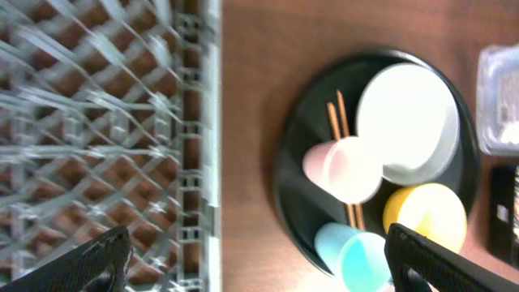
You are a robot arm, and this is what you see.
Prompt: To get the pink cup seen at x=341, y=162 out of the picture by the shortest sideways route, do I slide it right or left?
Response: right

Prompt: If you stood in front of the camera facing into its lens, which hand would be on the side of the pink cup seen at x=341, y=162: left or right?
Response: left

